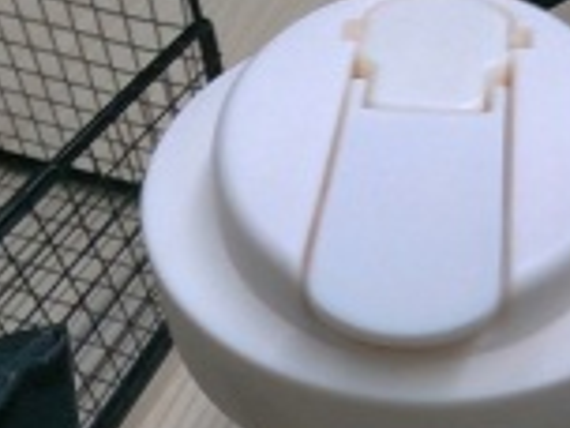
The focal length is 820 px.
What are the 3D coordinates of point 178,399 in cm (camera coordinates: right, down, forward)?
(-3.8, 6.8, 30.0)

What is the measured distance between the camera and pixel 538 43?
12.5 cm

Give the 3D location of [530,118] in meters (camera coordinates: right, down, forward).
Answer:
(0.034, -0.013, 0.112)

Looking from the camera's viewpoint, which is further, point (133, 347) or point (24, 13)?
point (24, 13)

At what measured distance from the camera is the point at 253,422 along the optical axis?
0.364ft

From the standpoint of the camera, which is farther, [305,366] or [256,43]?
[256,43]

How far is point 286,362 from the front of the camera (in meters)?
0.10

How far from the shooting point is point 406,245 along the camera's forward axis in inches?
3.86

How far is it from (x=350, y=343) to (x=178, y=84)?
361 mm

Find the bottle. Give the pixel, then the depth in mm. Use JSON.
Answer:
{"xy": [425, 223], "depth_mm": 100}

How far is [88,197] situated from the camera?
14.90 inches

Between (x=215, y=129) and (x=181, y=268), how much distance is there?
0.83 inches

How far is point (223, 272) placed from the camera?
110mm

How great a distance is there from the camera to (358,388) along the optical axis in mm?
96

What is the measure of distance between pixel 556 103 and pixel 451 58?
0.060 feet

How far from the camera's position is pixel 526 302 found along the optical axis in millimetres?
94

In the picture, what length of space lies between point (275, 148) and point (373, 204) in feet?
0.06

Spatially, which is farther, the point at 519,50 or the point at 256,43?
the point at 256,43
